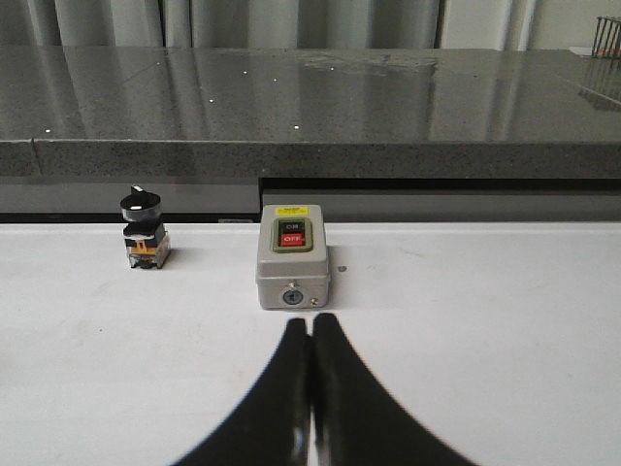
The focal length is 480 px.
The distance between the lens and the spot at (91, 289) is 42.2 centimeters.
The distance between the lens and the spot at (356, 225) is 52.8 centimeters.
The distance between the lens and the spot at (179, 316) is 39.1 centimeters.
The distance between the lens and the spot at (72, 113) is 57.1 centimeters.
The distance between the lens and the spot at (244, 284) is 43.1 centimeters.
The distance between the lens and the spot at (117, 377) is 33.5 centimeters.
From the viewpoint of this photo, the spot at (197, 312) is 39.6 centimeters away.
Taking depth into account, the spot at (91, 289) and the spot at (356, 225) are 27.1 centimeters apart.
